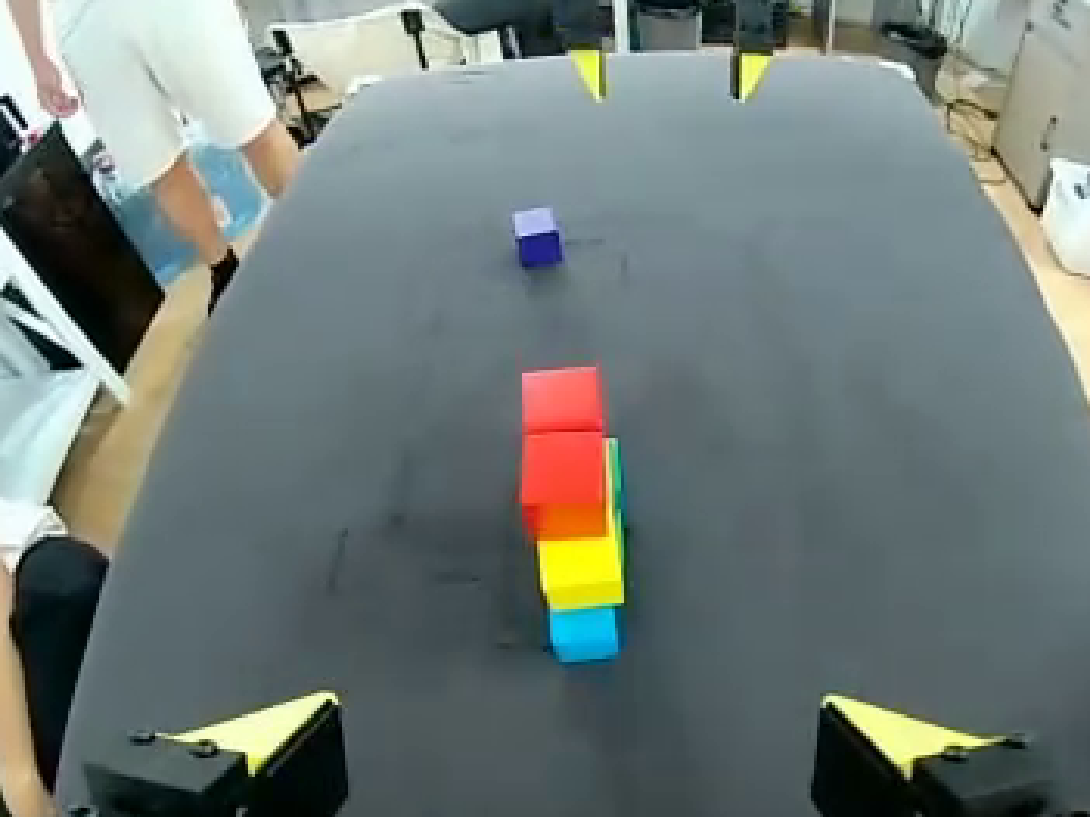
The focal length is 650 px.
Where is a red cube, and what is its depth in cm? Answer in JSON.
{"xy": [557, 399], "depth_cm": 25.6}
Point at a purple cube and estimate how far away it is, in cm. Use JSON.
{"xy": [535, 228], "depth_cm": 45.0}
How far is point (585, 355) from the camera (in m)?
0.418
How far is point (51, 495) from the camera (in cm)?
138.5
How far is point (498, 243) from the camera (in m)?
0.488
